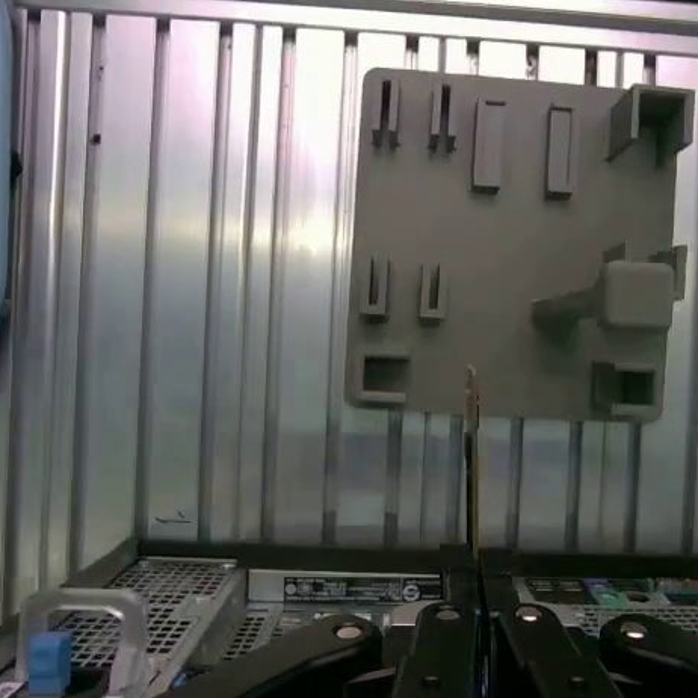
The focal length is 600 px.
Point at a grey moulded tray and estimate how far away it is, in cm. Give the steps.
Pixel: (518, 259)
Edges: (509, 416), (529, 81)
Apparent size = √((529 − 509)² + (416 − 81)²) = 336 px
Real size ≈ 21.6 cm
Distance = focal length × real size / apparent size = 600 × 21.6 / 336 = 38.6 cm
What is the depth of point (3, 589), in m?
0.37
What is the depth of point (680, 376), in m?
0.40
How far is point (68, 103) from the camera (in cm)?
37.3
